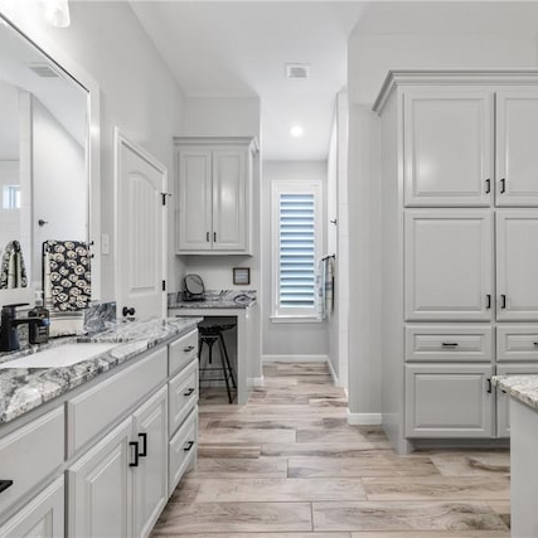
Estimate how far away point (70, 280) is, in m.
1.840
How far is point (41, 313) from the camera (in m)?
1.622
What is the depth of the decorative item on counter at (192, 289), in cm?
420.3
